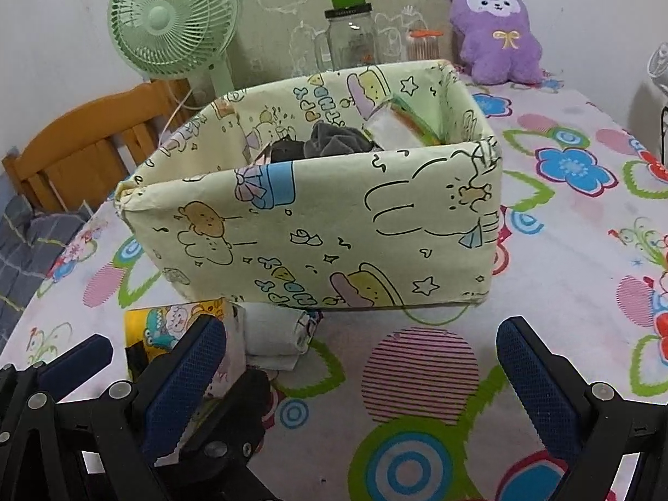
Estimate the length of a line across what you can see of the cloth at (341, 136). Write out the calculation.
Actual span ~ 3.6 cm
Endpoints: (308, 140), (364, 135)
Apparent span = sqrt((364 - 308)**2 + (140 - 135)**2) = 56 px
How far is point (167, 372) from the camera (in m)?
0.073
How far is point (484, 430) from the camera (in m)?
0.125
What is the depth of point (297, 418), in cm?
14.6
